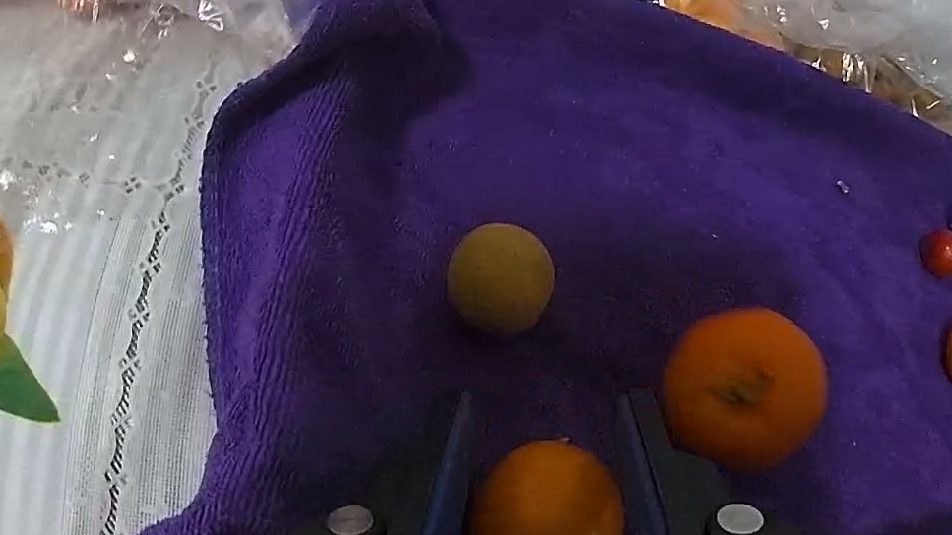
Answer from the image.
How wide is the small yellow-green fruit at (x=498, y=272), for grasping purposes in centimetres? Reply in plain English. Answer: Probably around 2.5 centimetres.
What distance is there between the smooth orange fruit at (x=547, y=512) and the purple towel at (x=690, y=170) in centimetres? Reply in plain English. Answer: That's roughly 14.6 centimetres.
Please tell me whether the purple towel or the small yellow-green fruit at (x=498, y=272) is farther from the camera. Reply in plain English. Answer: It would be the purple towel.
